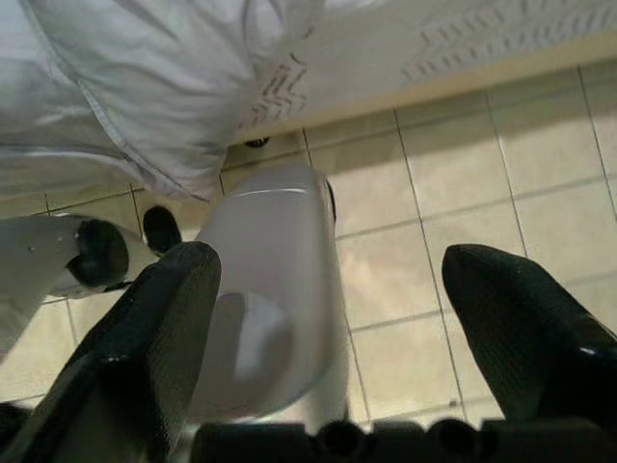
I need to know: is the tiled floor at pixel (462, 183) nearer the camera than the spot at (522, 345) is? no
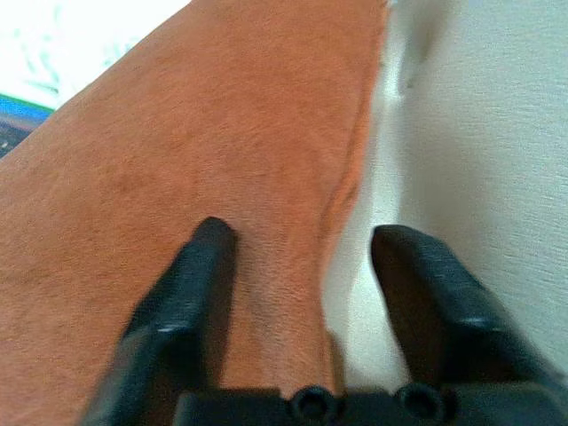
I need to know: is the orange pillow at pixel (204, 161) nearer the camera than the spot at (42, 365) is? no
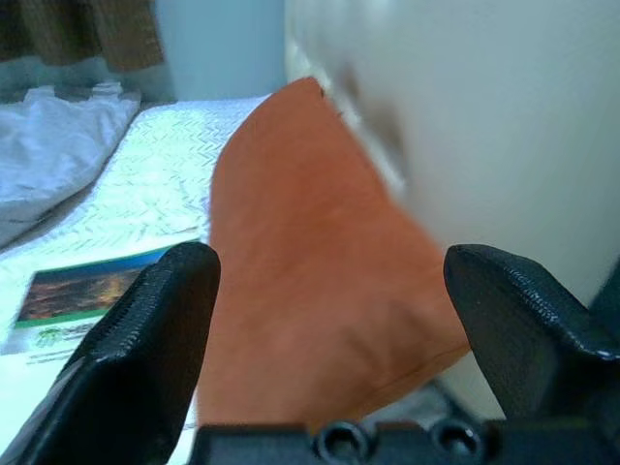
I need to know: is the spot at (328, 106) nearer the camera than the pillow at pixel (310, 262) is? no
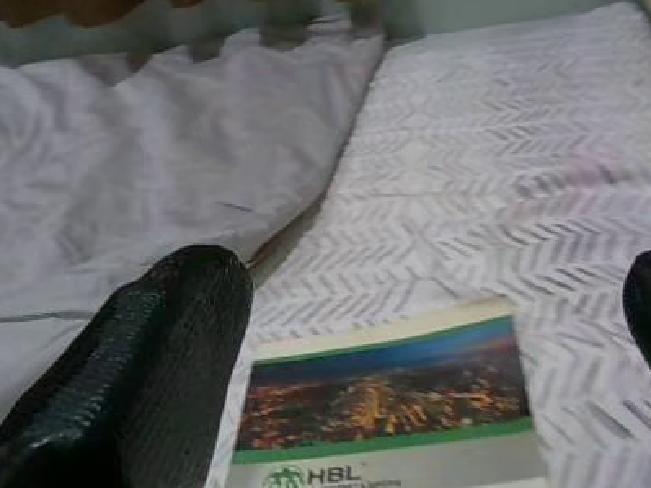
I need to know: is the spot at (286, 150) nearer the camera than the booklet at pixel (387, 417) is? no
